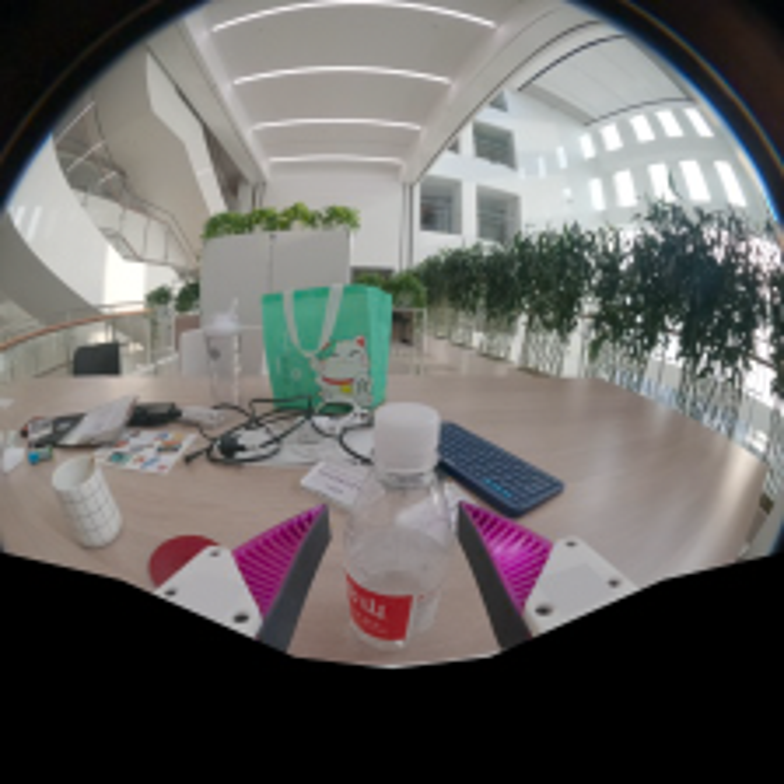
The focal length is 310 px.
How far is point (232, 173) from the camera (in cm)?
499.5
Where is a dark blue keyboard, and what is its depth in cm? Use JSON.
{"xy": [509, 484], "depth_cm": 36.1}
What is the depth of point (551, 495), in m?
0.338
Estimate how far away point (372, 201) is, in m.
6.138
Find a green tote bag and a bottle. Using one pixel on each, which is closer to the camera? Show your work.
Green tote bag: at (330, 344), depth ≈ 57.7 cm
Bottle: at (397, 547), depth ≈ 12.1 cm
Comparison: 12.1 < 57.7
Closer: bottle
